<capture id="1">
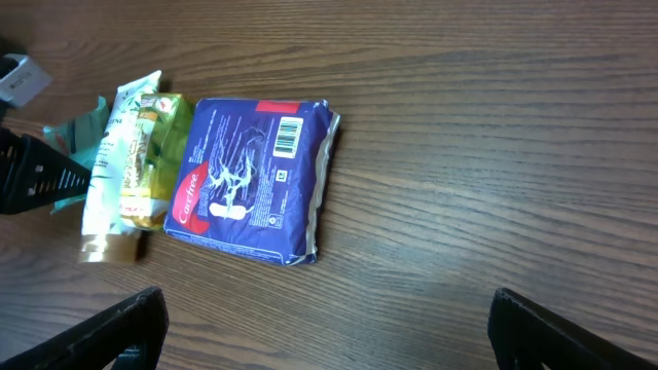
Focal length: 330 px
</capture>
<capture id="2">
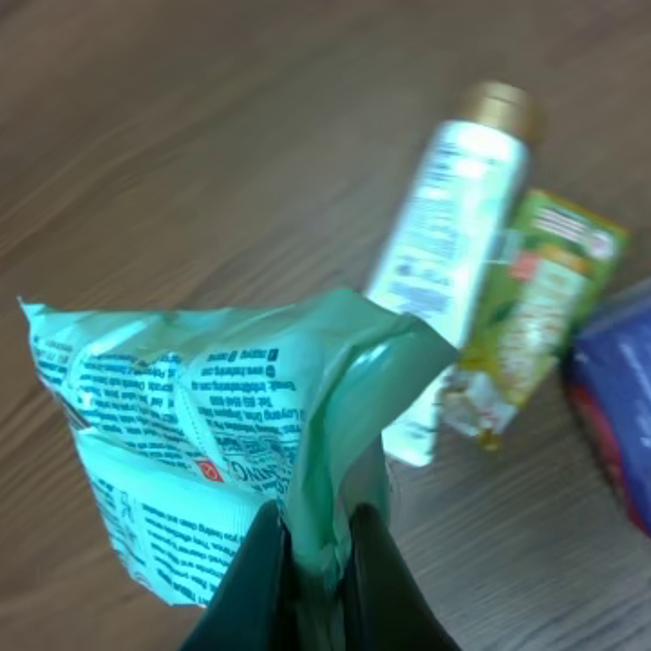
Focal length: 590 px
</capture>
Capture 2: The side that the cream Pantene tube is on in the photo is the right.
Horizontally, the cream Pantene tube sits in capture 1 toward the left.
